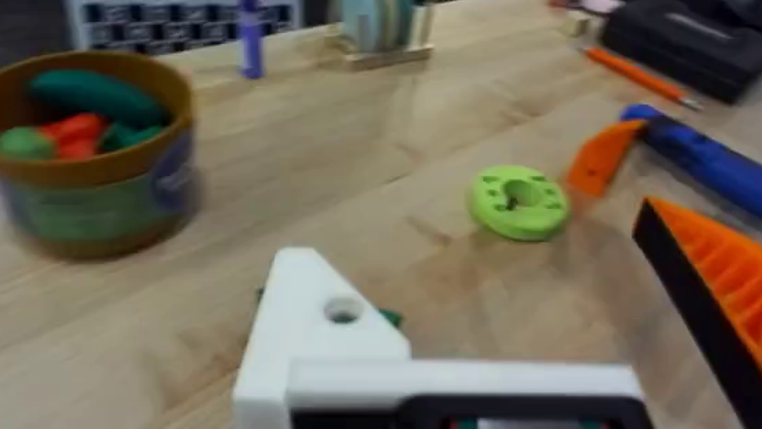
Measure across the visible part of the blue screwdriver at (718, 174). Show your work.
True span ≈ 4.5 cm
Opposite edges: (710, 189), (731, 150)
Apparent span = sqrt((731 - 710)^2 + (189 - 150)^2) = 44 px
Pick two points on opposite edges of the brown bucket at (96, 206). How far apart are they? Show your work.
True span ≈ 15.8 cm
Opposite edges: (83, 52), (83, 257)
Apparent span = 257 - 52 = 205 px
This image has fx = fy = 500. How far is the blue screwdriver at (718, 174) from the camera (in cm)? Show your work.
Distance = focal length * true span / apparent span = 500 * 4.5 / 44 = 51.1 cm
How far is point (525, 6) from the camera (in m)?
0.898
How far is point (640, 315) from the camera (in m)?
0.398
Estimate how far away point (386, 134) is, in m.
0.536
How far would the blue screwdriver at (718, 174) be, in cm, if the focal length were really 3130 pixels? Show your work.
Distance = focal length * true span / apparent span = 3130 * 4.5 / 44 = 320.1 cm
